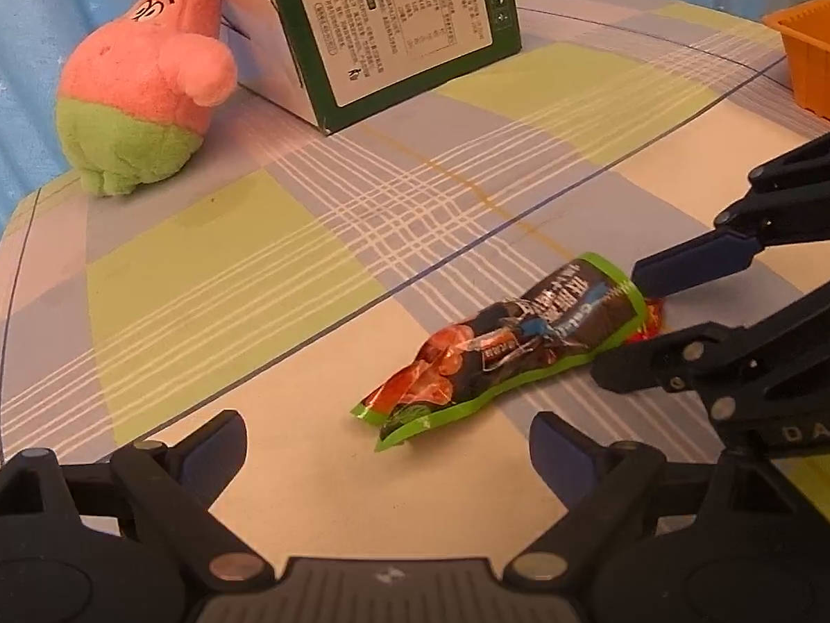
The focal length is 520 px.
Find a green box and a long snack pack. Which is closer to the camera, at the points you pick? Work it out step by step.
Green box: at (339, 36), depth ≈ 33.1 cm
Long snack pack: at (585, 308), depth ≈ 17.7 cm
Depths: 17.7 < 33.1
Closer to the camera: long snack pack
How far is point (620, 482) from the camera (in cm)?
7.9
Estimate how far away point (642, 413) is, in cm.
16.5
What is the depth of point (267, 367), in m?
0.221
